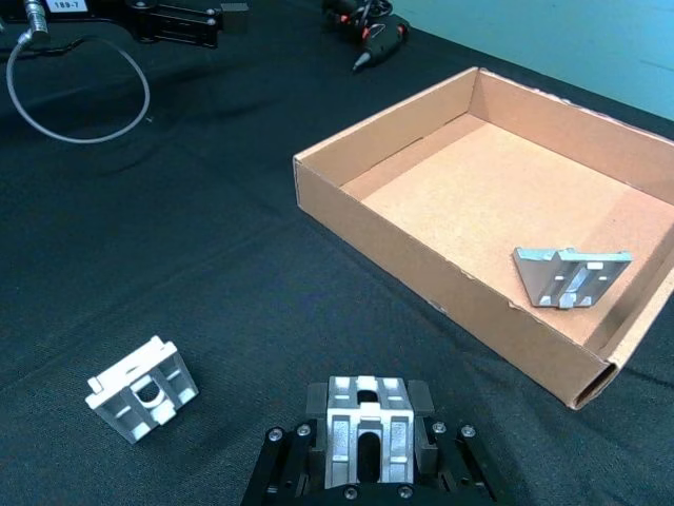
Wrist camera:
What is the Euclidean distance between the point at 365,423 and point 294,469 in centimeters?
3.1 cm

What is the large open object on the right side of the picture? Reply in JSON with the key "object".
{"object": "cardboard box"}

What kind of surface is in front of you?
It is a surface covered with dark, black-looking cloth.

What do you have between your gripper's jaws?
My gripper is holding a silver-grey bracket-like part with an opening in its middle.

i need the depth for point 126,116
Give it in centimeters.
36.5 cm

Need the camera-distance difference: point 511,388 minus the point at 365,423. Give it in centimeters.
5.9 cm

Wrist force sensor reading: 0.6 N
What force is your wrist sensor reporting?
My wrist force sensor is reporting 0.6 N.

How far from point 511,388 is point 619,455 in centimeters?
4.9 cm

